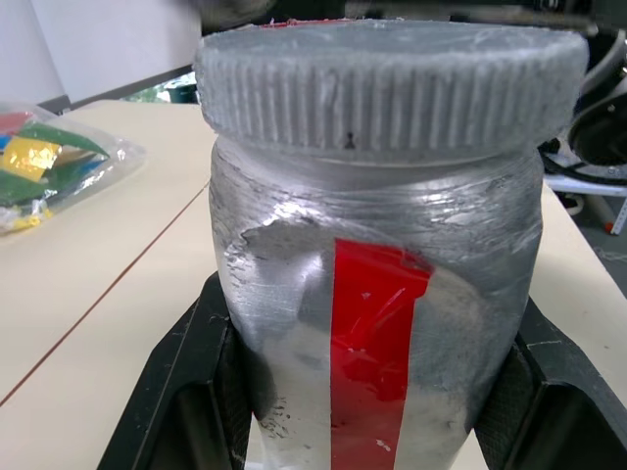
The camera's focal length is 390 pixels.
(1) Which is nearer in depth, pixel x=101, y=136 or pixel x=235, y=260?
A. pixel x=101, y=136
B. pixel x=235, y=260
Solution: B
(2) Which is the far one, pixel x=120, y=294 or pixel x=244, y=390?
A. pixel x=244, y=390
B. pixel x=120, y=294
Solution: B
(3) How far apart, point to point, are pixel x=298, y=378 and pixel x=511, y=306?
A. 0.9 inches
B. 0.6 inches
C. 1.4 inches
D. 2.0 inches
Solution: C
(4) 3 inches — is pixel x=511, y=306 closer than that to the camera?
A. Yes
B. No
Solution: A
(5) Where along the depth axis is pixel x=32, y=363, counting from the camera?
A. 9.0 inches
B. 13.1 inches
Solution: A
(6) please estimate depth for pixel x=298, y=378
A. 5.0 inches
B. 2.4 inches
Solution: B
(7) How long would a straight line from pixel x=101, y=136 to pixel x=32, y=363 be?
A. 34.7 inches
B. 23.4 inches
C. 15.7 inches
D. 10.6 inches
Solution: D
